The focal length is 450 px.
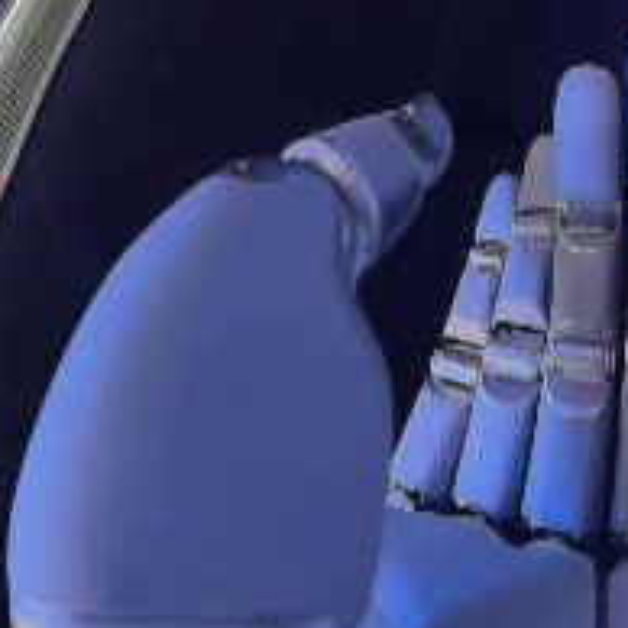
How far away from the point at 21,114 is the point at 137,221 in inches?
29.38

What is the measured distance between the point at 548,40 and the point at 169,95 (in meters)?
0.856

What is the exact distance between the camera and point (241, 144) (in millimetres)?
851

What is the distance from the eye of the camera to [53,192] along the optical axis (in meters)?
1.118

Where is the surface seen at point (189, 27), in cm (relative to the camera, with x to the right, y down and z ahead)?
(-34.8, -60.2, 104.2)

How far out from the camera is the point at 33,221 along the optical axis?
3.690 feet

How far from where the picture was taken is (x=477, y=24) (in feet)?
2.235

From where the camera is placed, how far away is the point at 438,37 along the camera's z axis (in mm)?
711

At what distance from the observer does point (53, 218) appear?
1082 millimetres

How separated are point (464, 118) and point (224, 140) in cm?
49.1

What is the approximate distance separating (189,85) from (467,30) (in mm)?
651

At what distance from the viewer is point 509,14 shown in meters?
0.657

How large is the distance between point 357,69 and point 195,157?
378 millimetres

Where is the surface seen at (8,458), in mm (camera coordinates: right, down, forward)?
(-783, 310, 961)

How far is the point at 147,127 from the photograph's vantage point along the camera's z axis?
1003 millimetres

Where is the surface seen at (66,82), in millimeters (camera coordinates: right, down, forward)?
(-858, -598, 1273)

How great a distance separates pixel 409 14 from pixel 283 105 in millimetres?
291

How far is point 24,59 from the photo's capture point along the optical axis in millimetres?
1232
